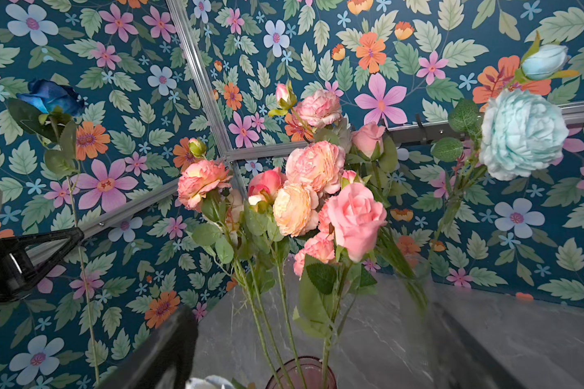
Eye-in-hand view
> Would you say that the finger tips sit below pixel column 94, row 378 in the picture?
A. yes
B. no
B
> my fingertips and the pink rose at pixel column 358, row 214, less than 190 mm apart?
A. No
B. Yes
B
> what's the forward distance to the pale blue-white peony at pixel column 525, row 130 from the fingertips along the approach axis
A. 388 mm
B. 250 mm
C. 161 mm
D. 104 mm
C
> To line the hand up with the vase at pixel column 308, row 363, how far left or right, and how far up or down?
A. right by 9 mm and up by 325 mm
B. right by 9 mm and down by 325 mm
B
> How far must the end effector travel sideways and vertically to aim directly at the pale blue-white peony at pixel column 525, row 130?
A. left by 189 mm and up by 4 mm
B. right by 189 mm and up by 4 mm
B
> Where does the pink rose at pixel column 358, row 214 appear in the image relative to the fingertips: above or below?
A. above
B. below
A
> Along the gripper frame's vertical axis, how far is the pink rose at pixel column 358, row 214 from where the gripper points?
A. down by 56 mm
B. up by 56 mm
A
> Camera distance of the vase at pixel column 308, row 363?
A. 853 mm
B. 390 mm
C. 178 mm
B
